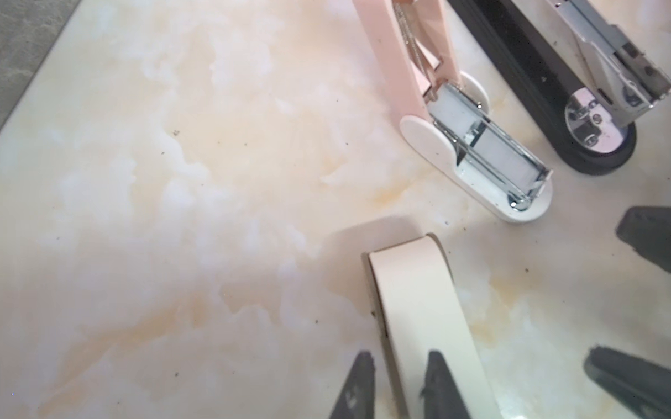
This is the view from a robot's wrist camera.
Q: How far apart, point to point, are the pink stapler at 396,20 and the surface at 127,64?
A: Around 4.9 inches.
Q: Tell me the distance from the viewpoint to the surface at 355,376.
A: Around 3.5 inches.
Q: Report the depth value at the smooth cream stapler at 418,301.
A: Around 4.4 inches.
